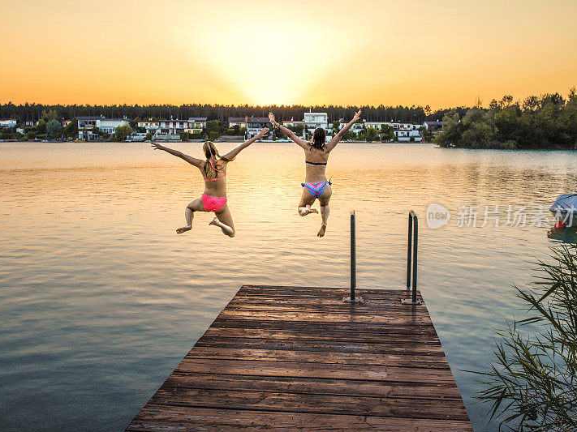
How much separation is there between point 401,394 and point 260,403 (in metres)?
1.82

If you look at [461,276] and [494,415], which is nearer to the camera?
[494,415]

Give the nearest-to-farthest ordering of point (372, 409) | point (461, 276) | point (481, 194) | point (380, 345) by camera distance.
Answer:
point (372, 409) < point (380, 345) < point (461, 276) < point (481, 194)

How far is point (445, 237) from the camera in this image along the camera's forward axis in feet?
80.3

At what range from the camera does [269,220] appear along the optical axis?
95.7ft

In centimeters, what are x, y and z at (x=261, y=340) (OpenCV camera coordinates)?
(-45, 207, 876)

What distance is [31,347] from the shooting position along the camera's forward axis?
36.3 ft

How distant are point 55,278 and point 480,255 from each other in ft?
50.5

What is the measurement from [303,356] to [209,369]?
4.73 feet

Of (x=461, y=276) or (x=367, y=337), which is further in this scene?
(x=461, y=276)

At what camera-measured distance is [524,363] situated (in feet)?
23.2

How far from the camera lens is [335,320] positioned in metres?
9.79

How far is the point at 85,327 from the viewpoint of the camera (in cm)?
1230

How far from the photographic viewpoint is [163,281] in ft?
54.2

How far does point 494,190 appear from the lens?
4700 centimetres

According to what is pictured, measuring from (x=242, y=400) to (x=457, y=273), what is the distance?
1288 centimetres

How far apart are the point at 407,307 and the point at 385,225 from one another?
1729 centimetres

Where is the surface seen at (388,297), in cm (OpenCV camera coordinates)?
(217, 176, 1145)

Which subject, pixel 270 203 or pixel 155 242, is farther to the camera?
pixel 270 203

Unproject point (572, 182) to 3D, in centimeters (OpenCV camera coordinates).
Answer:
(2839, -332, 5291)

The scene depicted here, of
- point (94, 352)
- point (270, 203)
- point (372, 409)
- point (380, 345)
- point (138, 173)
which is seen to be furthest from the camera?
point (138, 173)

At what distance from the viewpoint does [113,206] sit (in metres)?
34.6

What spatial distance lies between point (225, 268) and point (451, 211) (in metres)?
19.8
